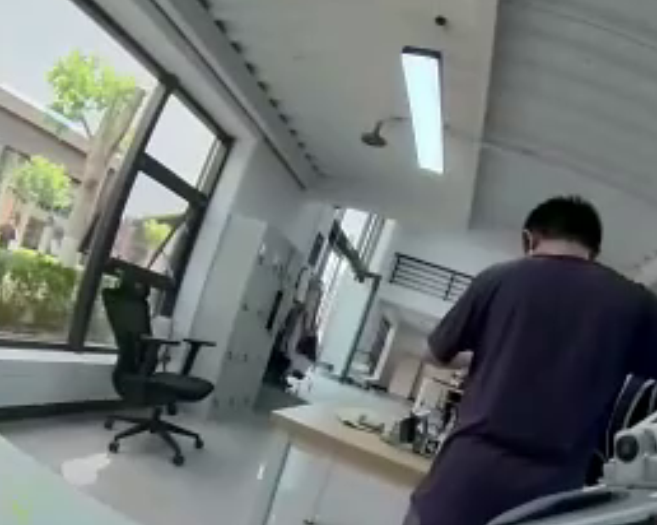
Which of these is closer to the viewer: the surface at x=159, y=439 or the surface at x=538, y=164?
the surface at x=159, y=439

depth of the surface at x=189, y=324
10.8 ft

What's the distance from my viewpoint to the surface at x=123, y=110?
9.6 ft

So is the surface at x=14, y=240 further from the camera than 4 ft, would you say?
yes

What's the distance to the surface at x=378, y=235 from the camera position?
16.1 ft

